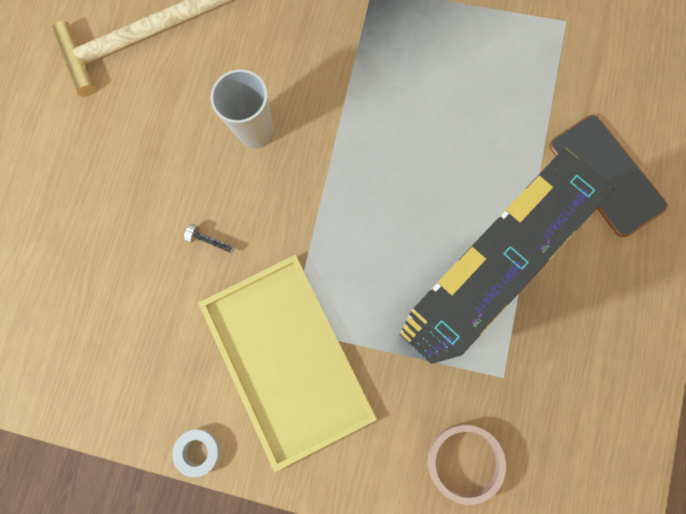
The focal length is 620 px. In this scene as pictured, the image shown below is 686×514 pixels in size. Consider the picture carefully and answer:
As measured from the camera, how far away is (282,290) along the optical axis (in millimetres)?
816

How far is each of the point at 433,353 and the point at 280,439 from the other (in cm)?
24.5

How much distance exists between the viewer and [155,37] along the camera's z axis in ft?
2.955

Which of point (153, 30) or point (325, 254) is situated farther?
point (153, 30)

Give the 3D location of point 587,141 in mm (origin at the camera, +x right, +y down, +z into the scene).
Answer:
(326, -154, 828)

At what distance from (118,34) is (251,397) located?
1.770 feet

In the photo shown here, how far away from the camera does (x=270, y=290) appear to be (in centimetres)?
81.6

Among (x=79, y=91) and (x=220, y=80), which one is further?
(x=79, y=91)

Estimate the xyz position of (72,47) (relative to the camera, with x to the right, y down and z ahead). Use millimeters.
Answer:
(-382, -296, 877)

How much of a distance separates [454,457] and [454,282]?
1.120 feet

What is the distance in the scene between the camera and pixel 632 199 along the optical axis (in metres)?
0.809

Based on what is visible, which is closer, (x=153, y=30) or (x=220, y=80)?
(x=220, y=80)

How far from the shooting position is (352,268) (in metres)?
0.819

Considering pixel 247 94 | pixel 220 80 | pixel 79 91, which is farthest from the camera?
pixel 79 91

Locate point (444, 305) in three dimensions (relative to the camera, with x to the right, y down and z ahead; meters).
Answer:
(0.084, 0.040, 0.513)

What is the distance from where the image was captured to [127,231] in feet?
2.775

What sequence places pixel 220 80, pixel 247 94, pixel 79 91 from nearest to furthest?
pixel 220 80
pixel 247 94
pixel 79 91

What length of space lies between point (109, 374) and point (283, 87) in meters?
0.455

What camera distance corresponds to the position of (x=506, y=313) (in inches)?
31.39

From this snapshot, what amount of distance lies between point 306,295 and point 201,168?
0.759 feet

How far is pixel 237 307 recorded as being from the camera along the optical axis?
0.814 m

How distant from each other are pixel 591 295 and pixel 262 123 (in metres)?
0.473

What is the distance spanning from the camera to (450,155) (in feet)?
2.763
